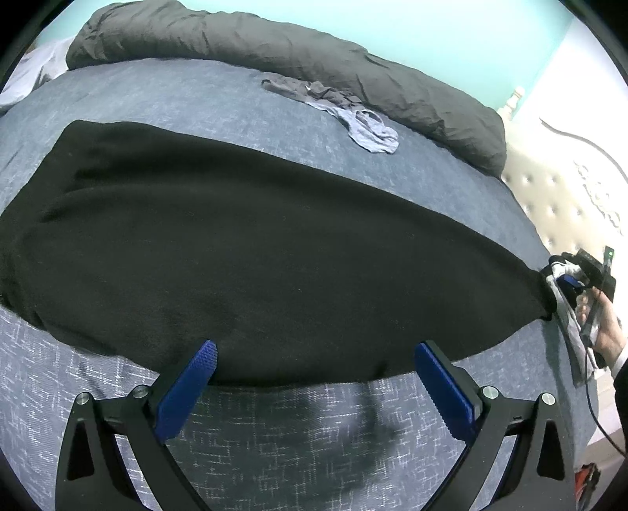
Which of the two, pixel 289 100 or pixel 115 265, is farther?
pixel 289 100

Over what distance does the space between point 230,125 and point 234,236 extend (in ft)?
0.730

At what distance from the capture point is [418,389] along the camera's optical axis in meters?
0.182

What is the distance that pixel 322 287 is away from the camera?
7.15 inches

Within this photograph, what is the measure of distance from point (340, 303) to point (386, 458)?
132 millimetres

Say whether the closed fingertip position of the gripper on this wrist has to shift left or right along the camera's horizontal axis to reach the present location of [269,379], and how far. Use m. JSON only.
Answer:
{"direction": "left", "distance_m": 0.028}

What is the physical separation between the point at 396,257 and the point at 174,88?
0.500m

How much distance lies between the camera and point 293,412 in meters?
0.138

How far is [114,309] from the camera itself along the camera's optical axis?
0.360 ft

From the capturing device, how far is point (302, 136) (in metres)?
0.346

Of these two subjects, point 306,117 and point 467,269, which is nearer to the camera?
point 467,269

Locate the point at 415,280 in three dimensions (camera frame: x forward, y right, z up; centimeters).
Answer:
(22.9, 10.1, -1.1)

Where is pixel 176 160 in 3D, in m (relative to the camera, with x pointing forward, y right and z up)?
(0.166, -0.117, 0.091)

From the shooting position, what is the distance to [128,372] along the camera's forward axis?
10.5 cm

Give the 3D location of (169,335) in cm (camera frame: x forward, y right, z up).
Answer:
(12.1, -8.6, -3.9)

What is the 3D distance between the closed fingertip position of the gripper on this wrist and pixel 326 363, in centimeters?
4.2

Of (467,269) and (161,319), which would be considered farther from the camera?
(467,269)

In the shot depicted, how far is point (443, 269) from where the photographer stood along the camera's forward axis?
25.8cm

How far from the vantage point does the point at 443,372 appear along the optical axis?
8.4cm

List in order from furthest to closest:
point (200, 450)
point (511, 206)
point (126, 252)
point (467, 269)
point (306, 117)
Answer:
1. point (511, 206)
2. point (306, 117)
3. point (467, 269)
4. point (126, 252)
5. point (200, 450)

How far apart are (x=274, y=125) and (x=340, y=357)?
34.2 cm

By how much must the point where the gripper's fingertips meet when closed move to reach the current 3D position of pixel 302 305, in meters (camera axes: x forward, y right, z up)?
(0.038, -0.008, 0.009)

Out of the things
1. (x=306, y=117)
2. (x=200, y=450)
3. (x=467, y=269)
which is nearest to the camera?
(x=200, y=450)

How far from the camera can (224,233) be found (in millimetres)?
168

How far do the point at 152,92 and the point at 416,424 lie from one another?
62.2 cm

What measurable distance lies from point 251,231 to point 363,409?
158 mm

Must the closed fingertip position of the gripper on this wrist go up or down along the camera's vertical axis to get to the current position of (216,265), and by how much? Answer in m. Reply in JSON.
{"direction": "up", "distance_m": 0.037}
